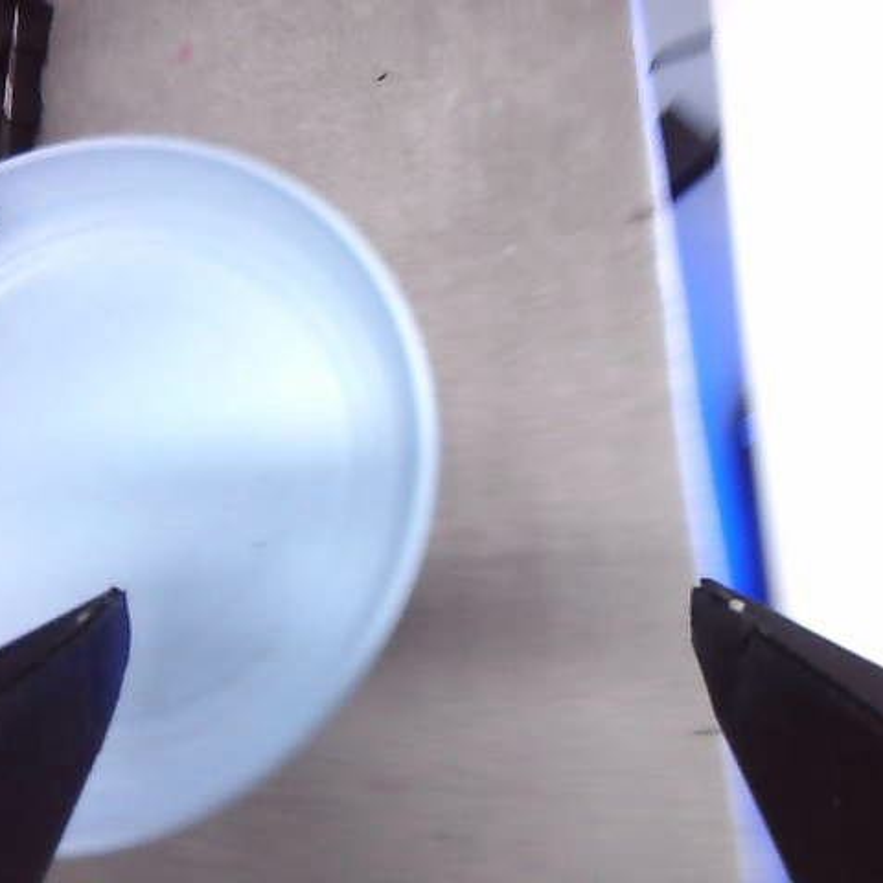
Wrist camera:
Query: For alignment with the plate at (x=160, y=394), would you move the gripper left or right?
Result: left
Query: How far must the jaws travel forward to reach the level of the plate at (x=160, y=394)? (Unit: cm) Digits only.
Result: 10
